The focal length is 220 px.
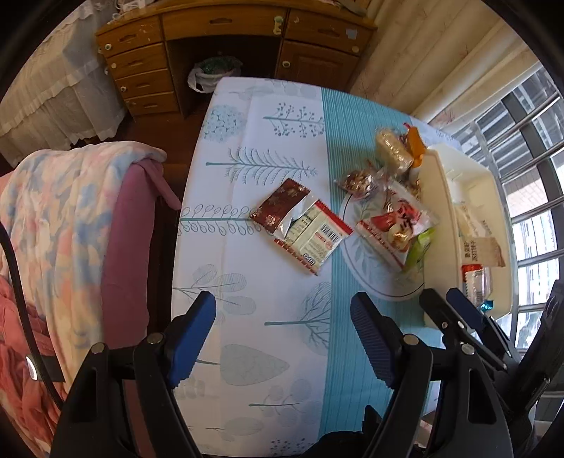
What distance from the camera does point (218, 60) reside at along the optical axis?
0.889 m

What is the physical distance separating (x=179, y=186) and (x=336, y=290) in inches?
36.27

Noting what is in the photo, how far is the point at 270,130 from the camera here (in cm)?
32.3

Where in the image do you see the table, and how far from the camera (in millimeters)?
(268,134), 320 millimeters

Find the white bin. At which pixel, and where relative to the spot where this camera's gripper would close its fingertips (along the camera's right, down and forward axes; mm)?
[437, 197], offset (246, -100, 142)

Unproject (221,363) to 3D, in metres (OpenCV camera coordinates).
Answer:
(-0.075, 0.157, 0.236)

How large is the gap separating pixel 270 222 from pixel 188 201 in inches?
4.64

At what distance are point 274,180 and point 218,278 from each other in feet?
0.511

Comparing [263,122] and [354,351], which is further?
[263,122]

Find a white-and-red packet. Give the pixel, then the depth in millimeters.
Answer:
[301, 226], 278 millimeters

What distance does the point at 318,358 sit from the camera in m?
0.256

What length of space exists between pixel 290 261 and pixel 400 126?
391 millimetres

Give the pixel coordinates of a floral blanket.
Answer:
(71, 218)

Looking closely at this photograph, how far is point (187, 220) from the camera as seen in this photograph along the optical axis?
0.888 feet

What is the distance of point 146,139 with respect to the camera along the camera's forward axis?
963 millimetres

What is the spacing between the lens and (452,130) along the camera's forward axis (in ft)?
1.325

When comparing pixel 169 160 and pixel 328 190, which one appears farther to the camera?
pixel 169 160

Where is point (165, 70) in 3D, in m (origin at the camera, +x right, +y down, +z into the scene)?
(-0.536, -0.784, 0.670)

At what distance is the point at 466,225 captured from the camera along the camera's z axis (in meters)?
0.307

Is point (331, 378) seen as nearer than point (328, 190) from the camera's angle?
Yes

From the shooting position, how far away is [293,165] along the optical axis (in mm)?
314
